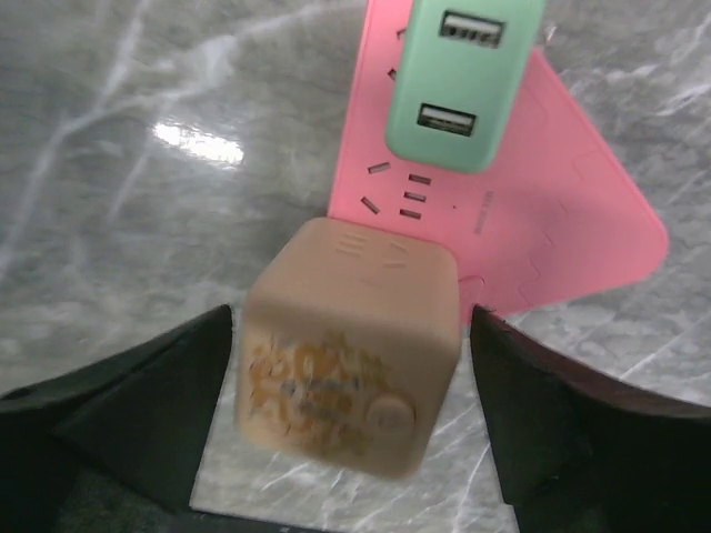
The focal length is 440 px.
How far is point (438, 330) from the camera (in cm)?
10.8
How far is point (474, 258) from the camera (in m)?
0.155
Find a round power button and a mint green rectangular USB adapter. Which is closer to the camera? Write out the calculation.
Round power button: at (391, 415), depth: about 11.4 cm
Mint green rectangular USB adapter: at (468, 47), depth: about 8.8 cm
Depths: 8.8 < 11.4
Closer: mint green rectangular USB adapter
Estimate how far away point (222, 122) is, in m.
0.167
